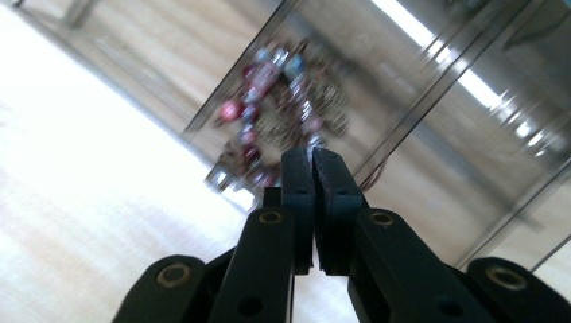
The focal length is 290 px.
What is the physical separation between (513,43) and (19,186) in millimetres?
245

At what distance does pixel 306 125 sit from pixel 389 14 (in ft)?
0.204

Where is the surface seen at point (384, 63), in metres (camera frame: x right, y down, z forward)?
(0.046, -0.045, 0.134)

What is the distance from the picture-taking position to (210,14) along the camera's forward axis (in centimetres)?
13.3

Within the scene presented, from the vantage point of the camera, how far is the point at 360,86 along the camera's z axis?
13.6cm

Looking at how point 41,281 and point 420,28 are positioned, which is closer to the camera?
point 420,28

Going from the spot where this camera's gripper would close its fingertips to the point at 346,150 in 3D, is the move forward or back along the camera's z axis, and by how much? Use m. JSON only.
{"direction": "forward", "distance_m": 0.027}

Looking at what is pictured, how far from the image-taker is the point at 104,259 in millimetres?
150

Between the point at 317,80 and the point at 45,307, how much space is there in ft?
0.603

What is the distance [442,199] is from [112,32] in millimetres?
176

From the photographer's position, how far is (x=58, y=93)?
0.457 feet

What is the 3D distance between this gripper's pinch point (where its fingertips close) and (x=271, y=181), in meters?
0.028

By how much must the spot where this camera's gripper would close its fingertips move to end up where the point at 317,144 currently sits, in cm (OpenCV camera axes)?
(0.6, -1.4, 2.7)

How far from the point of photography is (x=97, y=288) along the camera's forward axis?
0.153 m

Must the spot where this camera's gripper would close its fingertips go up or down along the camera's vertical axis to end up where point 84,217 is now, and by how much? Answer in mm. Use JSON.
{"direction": "down", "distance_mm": 22}

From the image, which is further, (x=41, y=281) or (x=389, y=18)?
(x=41, y=281)

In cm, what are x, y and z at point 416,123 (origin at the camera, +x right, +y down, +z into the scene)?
(6.2, -1.8, 13.8)

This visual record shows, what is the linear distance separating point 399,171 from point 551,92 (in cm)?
7.7

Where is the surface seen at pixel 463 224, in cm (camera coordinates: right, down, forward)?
(8.9, 3.1, 14.5)

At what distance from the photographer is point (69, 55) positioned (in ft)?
0.448

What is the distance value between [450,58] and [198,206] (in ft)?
0.453

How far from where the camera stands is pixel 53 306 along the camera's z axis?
0.506 feet

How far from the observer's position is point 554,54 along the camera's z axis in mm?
131

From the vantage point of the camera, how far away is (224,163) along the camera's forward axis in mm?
127
